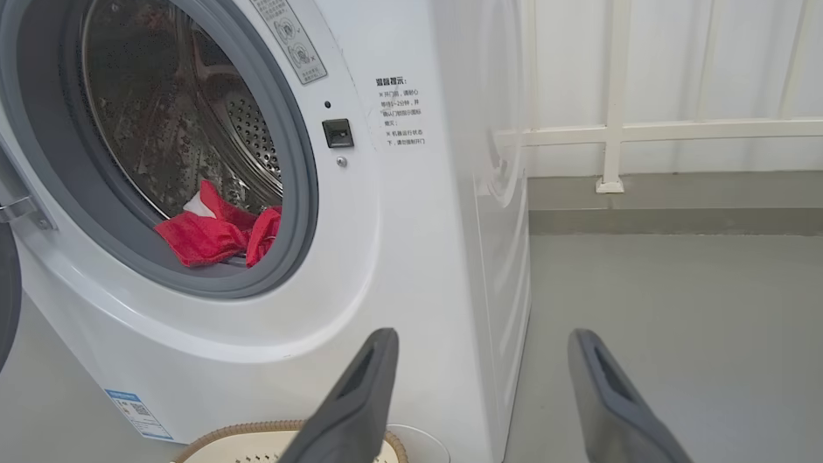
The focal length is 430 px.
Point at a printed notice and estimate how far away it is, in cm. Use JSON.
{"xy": [401, 102], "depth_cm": 27.7}
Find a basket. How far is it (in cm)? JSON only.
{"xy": [226, 461], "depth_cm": 49.0}
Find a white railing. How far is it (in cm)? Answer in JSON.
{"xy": [720, 129], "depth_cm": 87.8}
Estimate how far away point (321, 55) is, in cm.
28.9
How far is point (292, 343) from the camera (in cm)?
45.7
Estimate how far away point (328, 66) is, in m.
0.292
